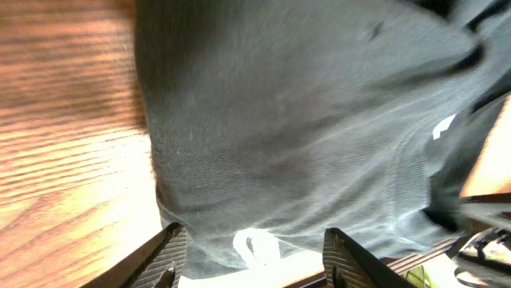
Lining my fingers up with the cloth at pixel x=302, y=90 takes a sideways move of 2cm to the right.
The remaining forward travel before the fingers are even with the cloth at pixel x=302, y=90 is 3cm.
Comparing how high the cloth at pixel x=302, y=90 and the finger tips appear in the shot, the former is higher.
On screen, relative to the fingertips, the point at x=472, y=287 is lower.
